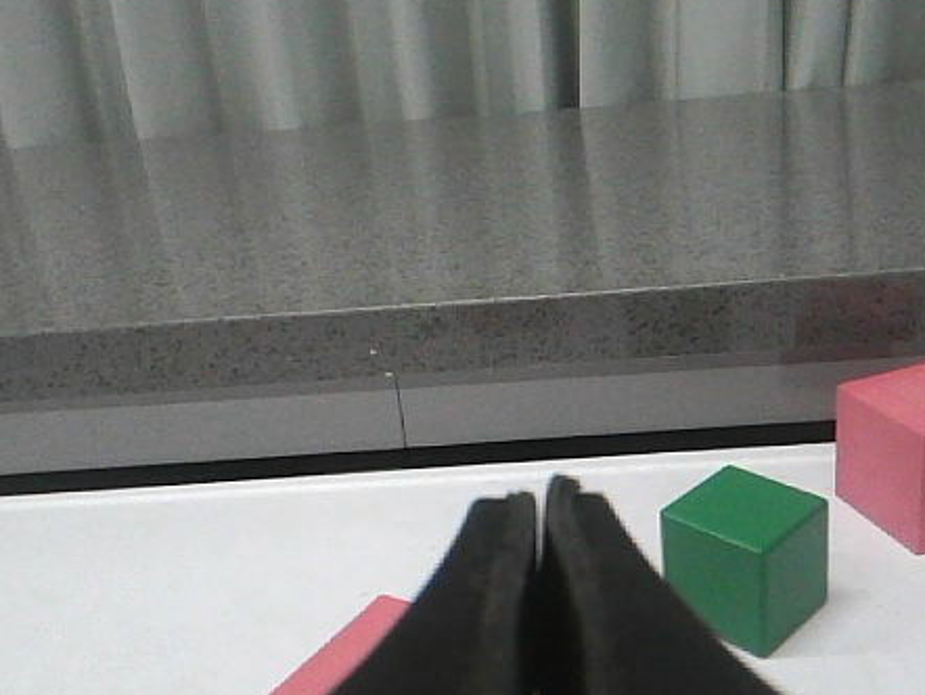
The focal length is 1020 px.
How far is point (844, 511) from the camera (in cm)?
49.6
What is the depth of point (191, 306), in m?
0.564
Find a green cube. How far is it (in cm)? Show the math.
Pixel: (741, 536)
Edge pixels: (694, 489), (815, 610)
Span in pixels = sqrt((815 - 694)^2 + (610 - 489)^2) = 171 px
Real span ≈ 6.9 cm
Depth = focal length * real span / span in pixels = 1020 * 6.9 / 171 = 41.2 cm
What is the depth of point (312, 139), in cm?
108.0
